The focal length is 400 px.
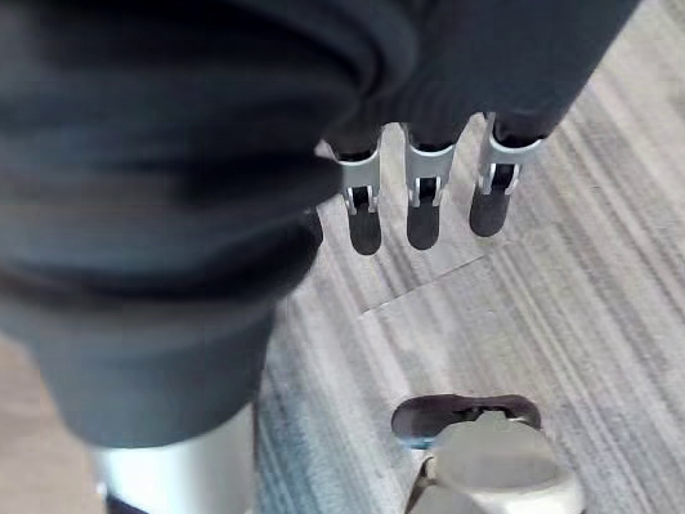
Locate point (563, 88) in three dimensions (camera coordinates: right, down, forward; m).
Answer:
(0.044, -0.034, 0.084)

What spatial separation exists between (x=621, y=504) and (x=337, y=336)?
372 mm

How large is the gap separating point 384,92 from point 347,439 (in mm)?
480

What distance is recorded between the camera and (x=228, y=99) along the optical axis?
2.12 inches

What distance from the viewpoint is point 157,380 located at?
0.197 feet

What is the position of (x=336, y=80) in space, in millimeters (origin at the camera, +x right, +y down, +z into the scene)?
(-1, -26, 63)

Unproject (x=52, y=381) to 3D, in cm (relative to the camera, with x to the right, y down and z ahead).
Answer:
(-4.3, 1.9, 6.0)

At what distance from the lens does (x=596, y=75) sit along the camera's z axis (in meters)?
0.56

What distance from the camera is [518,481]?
0.715 ft

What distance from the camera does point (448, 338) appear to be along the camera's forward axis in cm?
50.2

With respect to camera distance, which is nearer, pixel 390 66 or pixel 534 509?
pixel 390 66

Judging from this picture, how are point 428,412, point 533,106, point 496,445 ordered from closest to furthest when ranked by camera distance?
1. point 533,106
2. point 496,445
3. point 428,412

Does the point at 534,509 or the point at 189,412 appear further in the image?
the point at 534,509

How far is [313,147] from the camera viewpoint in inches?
2.70

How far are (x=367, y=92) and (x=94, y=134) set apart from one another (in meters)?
0.04

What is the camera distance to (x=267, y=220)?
0.06m

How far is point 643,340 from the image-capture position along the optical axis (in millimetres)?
470

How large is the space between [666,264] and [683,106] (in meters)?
0.21

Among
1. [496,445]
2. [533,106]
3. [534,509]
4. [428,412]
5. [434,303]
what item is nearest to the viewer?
[533,106]

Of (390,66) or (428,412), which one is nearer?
(390,66)

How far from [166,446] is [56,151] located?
0.05 m

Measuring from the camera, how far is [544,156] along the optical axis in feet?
1.79
